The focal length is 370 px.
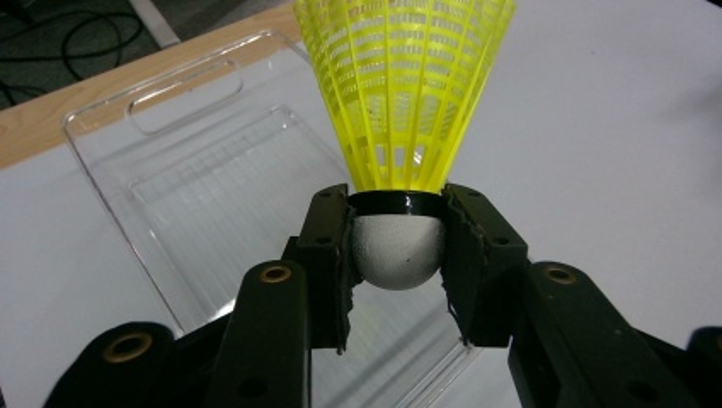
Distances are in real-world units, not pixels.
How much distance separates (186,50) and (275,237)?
264 millimetres

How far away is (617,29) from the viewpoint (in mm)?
433

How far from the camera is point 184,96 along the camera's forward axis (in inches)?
13.41

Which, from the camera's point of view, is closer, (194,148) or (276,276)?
(276,276)

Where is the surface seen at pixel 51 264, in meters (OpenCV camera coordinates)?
(-0.216, 0.042, 0.255)

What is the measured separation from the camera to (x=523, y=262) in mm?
75

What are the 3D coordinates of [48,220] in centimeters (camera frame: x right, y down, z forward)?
(-23.2, 1.2, 27.1)

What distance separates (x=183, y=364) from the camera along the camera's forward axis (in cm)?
6.3

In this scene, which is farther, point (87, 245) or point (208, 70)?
point (208, 70)

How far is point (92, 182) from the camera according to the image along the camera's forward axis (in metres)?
0.287

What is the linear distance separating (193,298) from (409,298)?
0.484 ft

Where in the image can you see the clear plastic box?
(194, 181)

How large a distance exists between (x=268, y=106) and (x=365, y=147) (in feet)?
0.878

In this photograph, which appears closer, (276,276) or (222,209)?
(276,276)

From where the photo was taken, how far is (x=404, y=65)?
0.090 meters

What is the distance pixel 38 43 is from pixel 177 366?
187.2 cm

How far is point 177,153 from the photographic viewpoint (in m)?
0.308

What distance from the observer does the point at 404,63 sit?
9.0 cm

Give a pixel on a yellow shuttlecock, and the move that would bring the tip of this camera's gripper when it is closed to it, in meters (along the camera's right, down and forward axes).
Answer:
(406, 94), offset (0.002, -0.035, -0.021)
